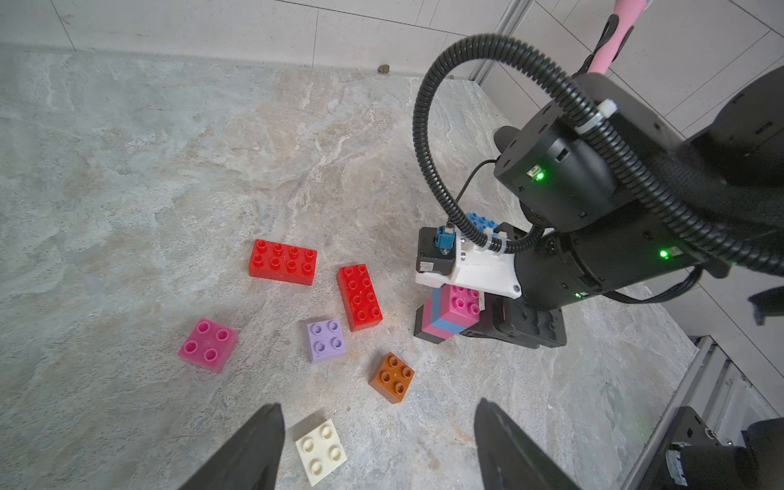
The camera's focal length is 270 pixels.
- gripper opening for the orange-brown brick at x=390, y=376 (cm): 3
- the pink brick at x=207, y=346 width, estimated (cm): 3
- the red brick at x=360, y=297 end-to-end length (cm): 6
- the red brick at x=360, y=297 physical width (cm): 3
- width of the lilac brick at x=325, y=339 in scene (cm): 3
- the marble worktop at x=127, y=190 distance to camera (cm): 27
